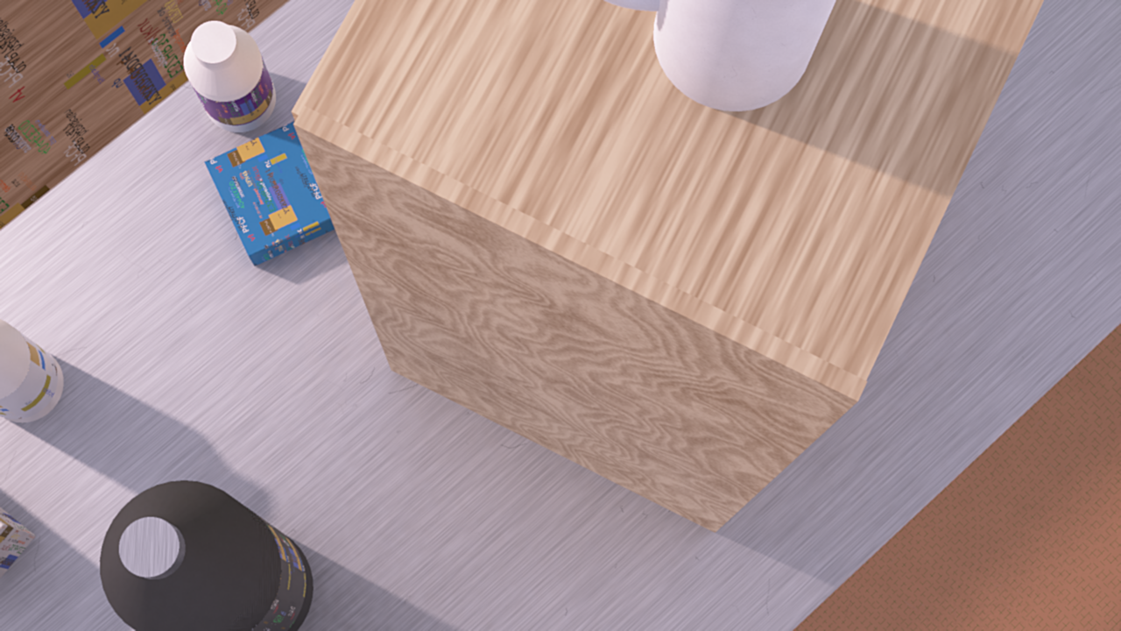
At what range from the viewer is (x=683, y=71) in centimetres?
66.8

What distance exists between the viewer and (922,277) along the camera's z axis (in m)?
1.202

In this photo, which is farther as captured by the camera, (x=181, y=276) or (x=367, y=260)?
(x=181, y=276)

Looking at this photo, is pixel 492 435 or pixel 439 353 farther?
pixel 492 435

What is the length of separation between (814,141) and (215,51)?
55.6 cm

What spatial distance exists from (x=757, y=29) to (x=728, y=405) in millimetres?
224

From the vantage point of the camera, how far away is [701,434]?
2.838ft

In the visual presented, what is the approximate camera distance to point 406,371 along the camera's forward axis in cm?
114.7

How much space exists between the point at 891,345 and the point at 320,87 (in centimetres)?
61.5

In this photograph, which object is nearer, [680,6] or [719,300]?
[680,6]

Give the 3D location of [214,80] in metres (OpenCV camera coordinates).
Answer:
(-0.235, -0.159, 1.134)

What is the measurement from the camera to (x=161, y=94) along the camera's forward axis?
2.019 m

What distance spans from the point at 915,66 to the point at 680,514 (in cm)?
52.5

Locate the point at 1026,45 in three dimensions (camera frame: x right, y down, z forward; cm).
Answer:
(34.7, -20.1, 124.4)

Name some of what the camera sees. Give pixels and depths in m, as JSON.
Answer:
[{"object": "bottle", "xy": [229, 76], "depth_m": 1.134}]

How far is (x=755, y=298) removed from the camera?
0.669m

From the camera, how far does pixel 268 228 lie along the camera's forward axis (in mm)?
1172

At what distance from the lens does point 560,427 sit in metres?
1.058
